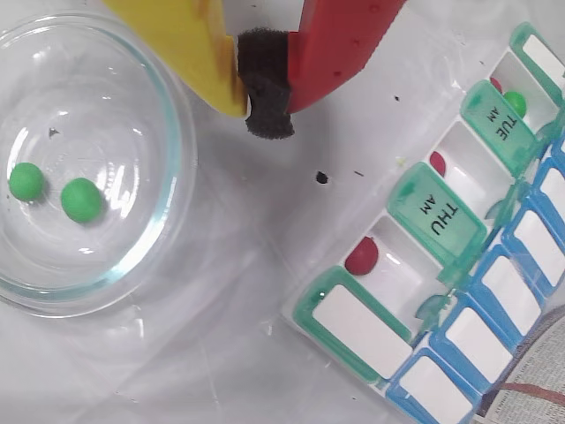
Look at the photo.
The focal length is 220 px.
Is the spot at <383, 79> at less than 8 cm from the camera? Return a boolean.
false

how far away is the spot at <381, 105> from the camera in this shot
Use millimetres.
~190 mm

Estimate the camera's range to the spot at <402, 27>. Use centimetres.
~19.6 cm

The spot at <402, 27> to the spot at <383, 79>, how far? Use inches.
~2.2 in

